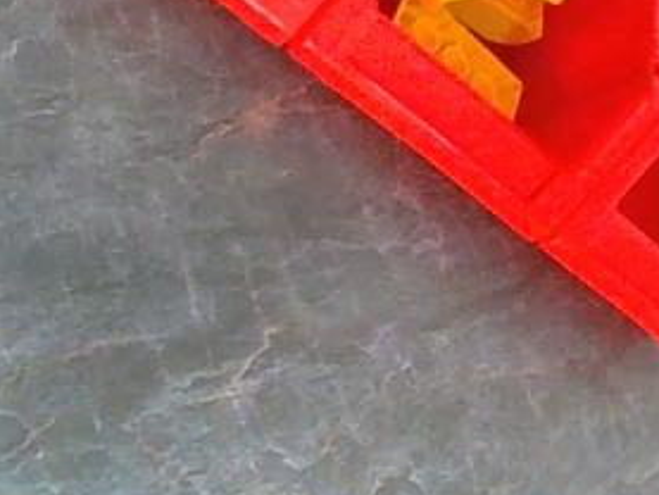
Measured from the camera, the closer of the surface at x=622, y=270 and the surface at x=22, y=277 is the surface at x=22, y=277.
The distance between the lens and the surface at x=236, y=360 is 28.2 cm.
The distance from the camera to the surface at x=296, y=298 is 30.1 cm.
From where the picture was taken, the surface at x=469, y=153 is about 31.9 cm away.
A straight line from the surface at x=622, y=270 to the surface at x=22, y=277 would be 21.7 cm long.
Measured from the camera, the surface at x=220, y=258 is 28.8 cm away.
